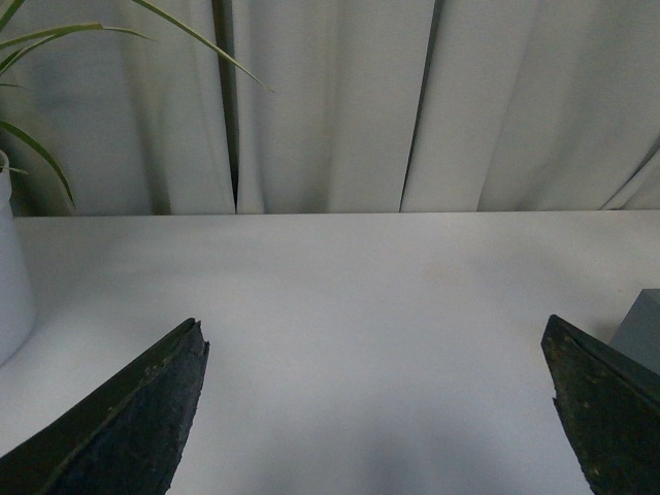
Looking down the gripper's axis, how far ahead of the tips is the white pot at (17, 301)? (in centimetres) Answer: 17.5
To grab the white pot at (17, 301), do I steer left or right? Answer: left
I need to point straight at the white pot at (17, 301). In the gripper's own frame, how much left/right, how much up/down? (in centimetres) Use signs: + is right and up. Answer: -25.1, -12.2
